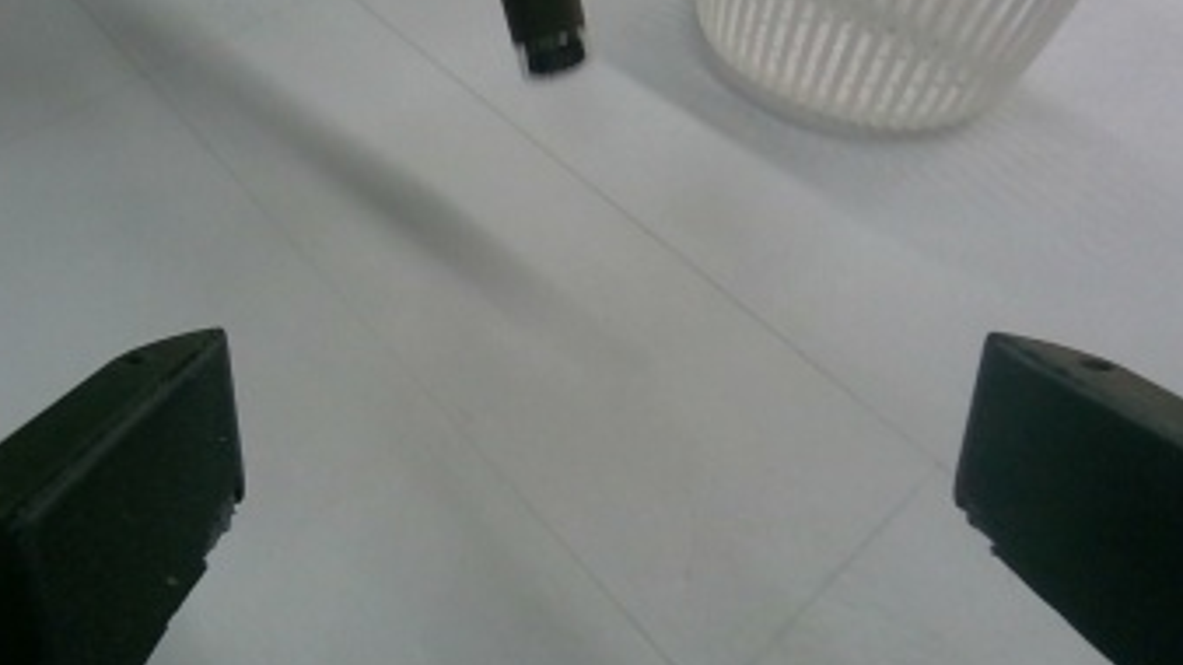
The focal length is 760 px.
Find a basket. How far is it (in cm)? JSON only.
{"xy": [908, 8], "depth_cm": 23.0}
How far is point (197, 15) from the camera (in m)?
0.33
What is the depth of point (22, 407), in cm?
22.5
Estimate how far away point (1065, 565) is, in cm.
8.1
